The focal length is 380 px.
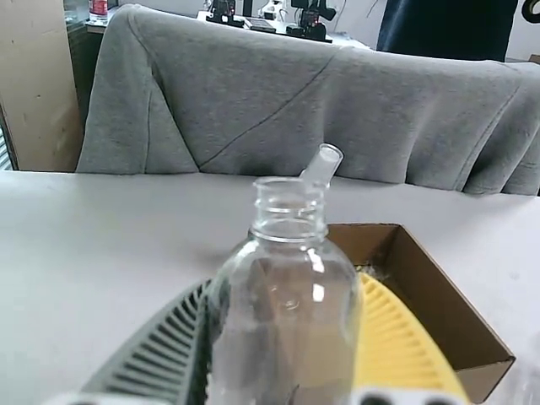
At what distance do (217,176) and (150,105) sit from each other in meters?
0.132

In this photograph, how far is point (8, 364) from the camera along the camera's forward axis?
0.906 ft

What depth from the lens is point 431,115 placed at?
48.1cm

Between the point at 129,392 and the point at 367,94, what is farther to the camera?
the point at 367,94

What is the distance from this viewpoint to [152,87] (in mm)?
429

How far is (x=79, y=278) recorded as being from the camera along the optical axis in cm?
35.1

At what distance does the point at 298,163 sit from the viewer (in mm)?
521

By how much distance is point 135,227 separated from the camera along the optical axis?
42.1 cm

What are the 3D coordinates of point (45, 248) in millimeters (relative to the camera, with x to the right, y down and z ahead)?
(-227, 45, 382)

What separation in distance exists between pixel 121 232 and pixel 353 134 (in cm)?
30.7

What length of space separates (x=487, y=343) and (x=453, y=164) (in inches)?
12.31

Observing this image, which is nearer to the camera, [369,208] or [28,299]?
[28,299]

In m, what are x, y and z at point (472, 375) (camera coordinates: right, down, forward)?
(0.138, 0.118, 0.264)

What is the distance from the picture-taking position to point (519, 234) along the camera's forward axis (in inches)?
19.05

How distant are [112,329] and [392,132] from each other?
38.9cm

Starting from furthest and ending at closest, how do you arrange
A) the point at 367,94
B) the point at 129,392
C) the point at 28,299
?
the point at 367,94 > the point at 28,299 > the point at 129,392

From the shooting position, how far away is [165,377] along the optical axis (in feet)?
0.269
